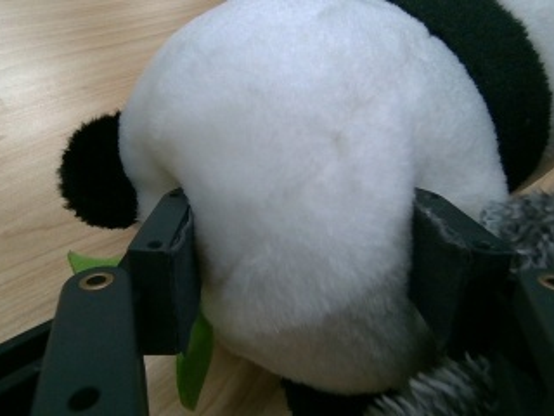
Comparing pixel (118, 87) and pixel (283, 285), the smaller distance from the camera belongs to pixel (283, 285).
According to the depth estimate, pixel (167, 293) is 7 cm from the camera.
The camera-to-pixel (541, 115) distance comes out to 12 cm.
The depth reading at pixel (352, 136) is 10 cm.
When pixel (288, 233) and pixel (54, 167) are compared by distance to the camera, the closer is pixel (288, 233).
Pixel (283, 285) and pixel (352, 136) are 4 cm apart.
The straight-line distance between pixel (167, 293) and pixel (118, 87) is 19 cm.
